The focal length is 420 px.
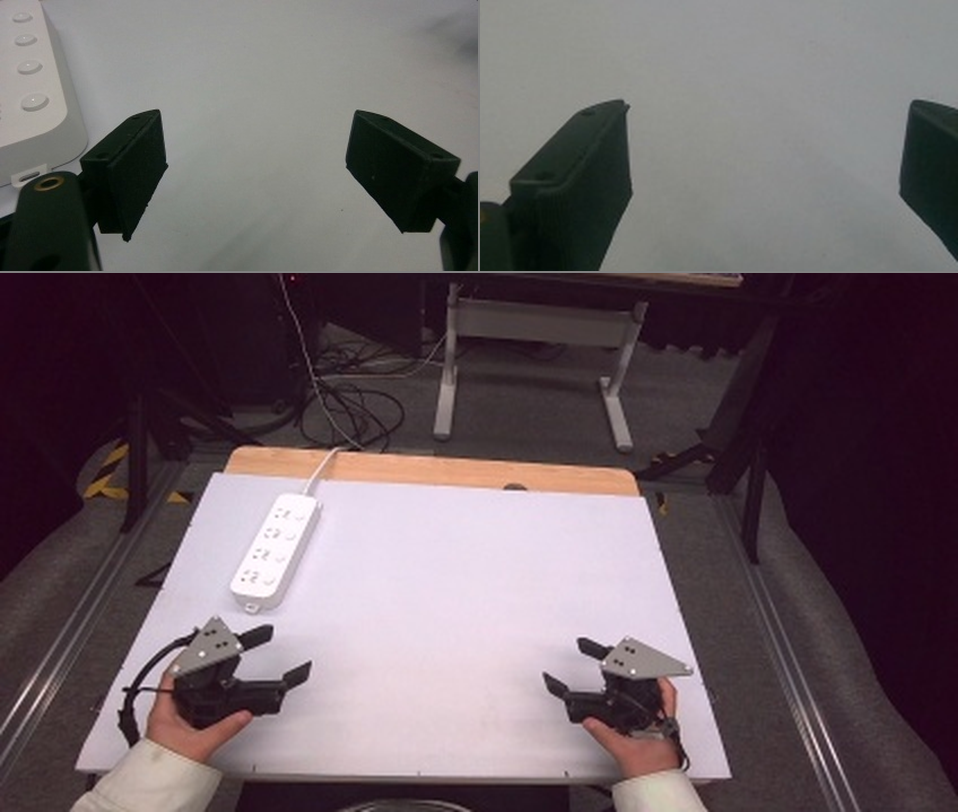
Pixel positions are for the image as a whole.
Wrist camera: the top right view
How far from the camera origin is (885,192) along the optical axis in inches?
6.78

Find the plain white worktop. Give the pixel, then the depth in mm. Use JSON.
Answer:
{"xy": [717, 14], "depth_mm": 240}

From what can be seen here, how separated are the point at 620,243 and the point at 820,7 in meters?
0.180

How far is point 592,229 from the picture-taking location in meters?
0.076

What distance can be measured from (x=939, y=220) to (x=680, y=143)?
0.114m

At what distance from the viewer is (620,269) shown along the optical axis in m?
0.148

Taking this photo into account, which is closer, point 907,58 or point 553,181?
point 553,181

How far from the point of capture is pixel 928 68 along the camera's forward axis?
22.1 cm

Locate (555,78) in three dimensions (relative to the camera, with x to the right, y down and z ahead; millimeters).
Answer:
(-80, -28, 203)

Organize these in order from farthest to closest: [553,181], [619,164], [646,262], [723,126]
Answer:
[723,126]
[646,262]
[619,164]
[553,181]

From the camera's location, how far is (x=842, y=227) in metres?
0.162

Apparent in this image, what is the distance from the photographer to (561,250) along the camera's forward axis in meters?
0.068

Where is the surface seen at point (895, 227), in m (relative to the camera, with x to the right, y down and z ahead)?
(0.068, 0.035, 0.163)

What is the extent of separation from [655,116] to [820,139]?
75 millimetres

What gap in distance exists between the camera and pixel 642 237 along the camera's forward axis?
156mm

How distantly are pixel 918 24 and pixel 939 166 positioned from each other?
0.188 m

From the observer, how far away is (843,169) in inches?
7.02

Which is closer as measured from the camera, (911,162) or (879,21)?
(911,162)
